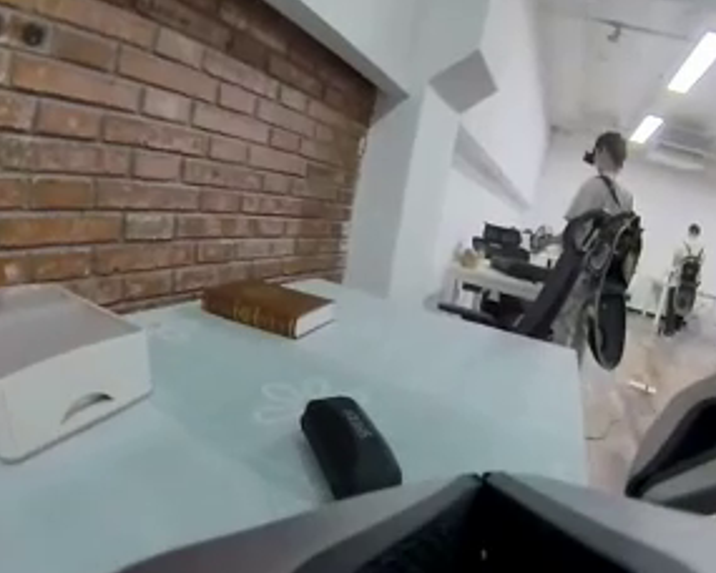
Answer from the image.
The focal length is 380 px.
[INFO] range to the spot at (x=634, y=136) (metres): 4.30
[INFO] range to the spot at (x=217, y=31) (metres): 0.75
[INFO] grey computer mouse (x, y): no grey computer mouse in this image
